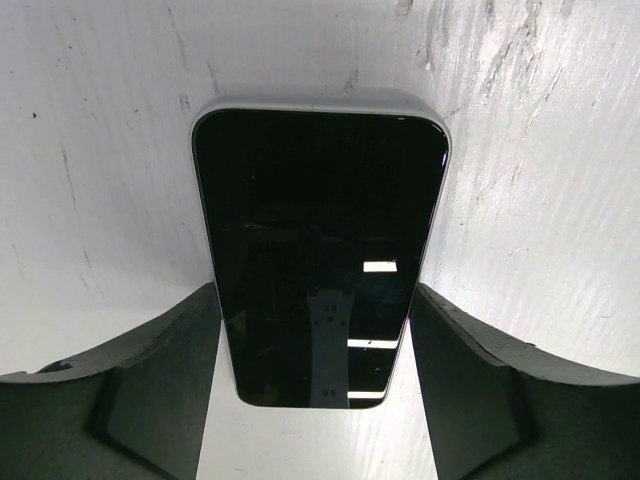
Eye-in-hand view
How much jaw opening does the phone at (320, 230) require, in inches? ~2.8 inches
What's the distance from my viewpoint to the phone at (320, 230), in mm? ~123 millimetres
